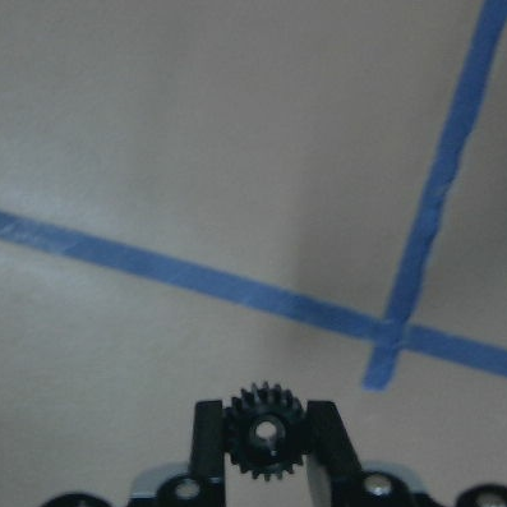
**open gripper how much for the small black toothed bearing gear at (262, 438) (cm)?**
Looks like 2 centimeters.

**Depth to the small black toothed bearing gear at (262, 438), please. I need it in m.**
About 0.15 meters from the camera.

